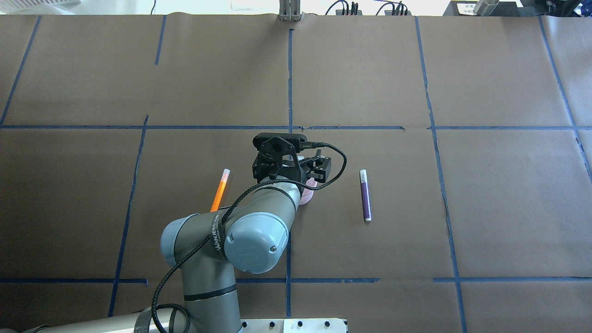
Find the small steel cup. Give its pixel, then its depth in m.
(483, 8), 1.078 m
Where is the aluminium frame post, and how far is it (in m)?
(289, 10), 0.992 m
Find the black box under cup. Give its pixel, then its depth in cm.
(504, 8), 110.5 cm
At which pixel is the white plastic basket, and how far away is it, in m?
(9, 7), 1.142 m
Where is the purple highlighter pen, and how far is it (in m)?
(363, 173), 0.852 m
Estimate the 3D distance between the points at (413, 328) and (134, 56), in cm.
105.4
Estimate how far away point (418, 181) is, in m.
0.85
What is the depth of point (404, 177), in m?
0.85
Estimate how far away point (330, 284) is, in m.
0.76
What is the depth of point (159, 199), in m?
0.82
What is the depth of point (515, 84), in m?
0.95
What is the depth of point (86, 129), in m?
0.89
